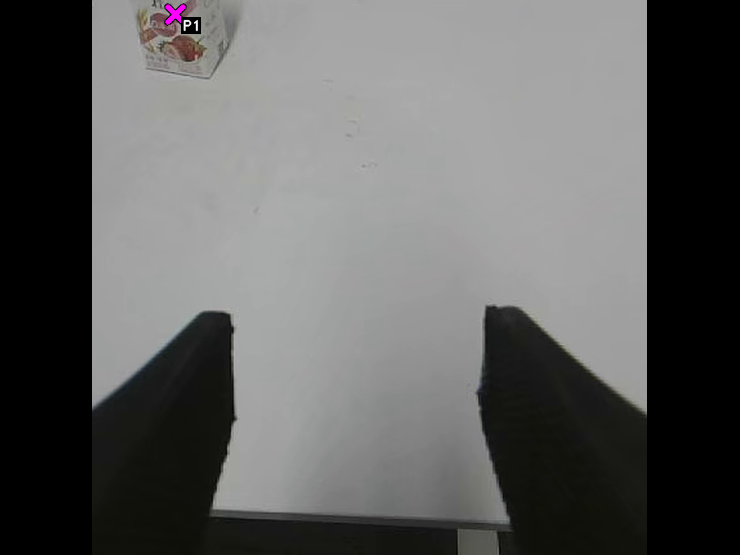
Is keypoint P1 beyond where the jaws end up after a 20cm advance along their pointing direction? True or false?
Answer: true
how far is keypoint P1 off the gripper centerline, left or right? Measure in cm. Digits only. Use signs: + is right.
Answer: -12.5
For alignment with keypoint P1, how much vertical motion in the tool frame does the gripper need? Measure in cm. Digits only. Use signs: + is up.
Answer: 2.0
